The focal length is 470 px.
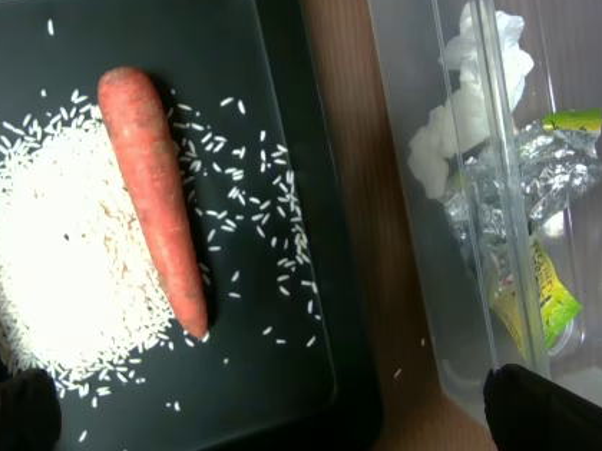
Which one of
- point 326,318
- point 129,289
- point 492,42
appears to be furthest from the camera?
point 326,318

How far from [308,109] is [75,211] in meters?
0.128

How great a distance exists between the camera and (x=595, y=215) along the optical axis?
0.309 metres

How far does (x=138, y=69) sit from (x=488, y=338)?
22.1cm

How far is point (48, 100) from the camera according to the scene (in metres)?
0.219

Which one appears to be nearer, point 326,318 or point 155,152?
point 155,152

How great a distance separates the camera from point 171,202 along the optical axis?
0.719 ft

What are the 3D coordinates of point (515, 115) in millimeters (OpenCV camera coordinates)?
(130, -67, 294)

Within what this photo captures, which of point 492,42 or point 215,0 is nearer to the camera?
point 492,42

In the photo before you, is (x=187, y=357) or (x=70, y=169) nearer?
(x=70, y=169)

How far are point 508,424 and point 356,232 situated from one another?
0.187 metres

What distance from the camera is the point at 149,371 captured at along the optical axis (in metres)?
0.241

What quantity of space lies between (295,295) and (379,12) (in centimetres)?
16.4

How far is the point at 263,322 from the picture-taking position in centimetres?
25.9

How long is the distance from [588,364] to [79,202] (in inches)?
12.99

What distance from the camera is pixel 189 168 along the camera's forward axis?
0.241 meters

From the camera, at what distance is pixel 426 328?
293mm

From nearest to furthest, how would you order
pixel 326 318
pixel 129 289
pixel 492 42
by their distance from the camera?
pixel 492 42 < pixel 129 289 < pixel 326 318

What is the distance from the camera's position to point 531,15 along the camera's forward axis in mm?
299

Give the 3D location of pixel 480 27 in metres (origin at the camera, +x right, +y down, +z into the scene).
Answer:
(0.066, -0.074, 0.178)

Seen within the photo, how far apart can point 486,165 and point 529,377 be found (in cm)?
14.2

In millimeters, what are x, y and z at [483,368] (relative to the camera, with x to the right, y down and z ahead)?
(94, 75, 247)

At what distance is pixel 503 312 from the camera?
21.2 cm
